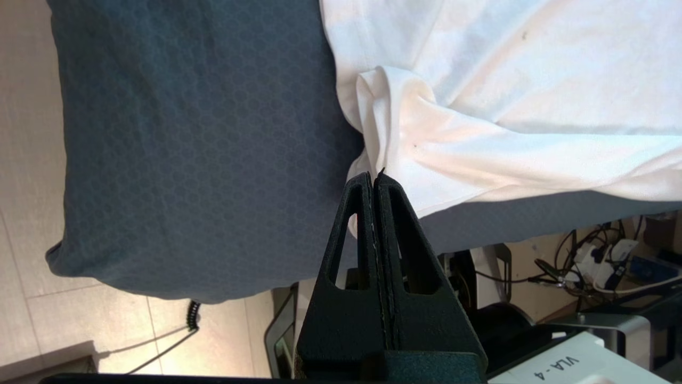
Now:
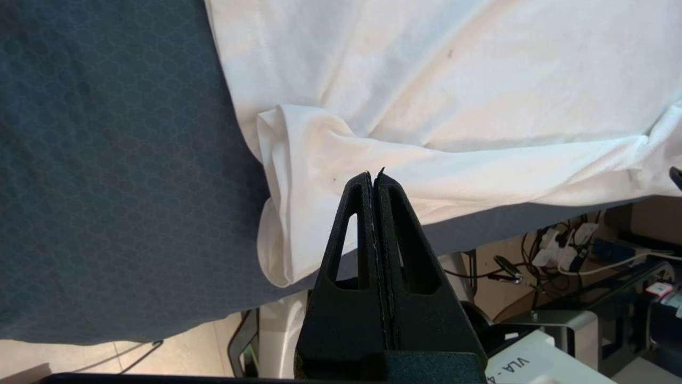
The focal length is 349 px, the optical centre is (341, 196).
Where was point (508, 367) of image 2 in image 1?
[557, 365]
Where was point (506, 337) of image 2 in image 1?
[553, 336]
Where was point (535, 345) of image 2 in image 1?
[584, 345]
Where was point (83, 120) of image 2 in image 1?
[205, 72]
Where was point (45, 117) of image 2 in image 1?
[174, 67]
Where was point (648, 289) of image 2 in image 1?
out of view
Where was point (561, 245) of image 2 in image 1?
[597, 261]
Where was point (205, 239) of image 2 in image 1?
[294, 196]
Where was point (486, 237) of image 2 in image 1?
[541, 227]
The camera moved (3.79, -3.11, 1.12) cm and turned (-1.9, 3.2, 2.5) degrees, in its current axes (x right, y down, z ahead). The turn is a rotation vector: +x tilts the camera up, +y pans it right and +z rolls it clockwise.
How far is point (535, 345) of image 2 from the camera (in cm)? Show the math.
Match in image 1: (584, 345)
Lens distortion: small
With the camera's turn undone = (584, 345) rotated by (1.9, -3.2, -2.5) degrees = (559, 317)
Disparity in y = 317 - 345 = -28 px
Pixels from centre = 317 - 196 = 121 px
Depth = (focal length * move down - pixels from centre * move ahead) / disparity = (349 * (-3.11) - 121 * 1.12) / (-28) = (-1085.39 - 135.52) / (-28) = -1220.91 / (-28) = 43.6 cm
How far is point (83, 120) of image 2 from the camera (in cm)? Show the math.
Match in image 1: (205, 72)
Lens distortion: small
With the camera's turn undone = (205, 72) rotated by (1.9, -3.2, -2.5) degrees = (174, 62)
Disparity in x = 174 - 83 = 91 px
Pixels from centre = 174 - 341 = -167 px
Depth = (focal length * move right - pixels from centre * move ahead) / disparity = (349 * 3.79 - (-167) * 1.12) / 91 = (1322.71 - (-187.04)) / 91 = 1509.75 / 91 = 16.6 cm
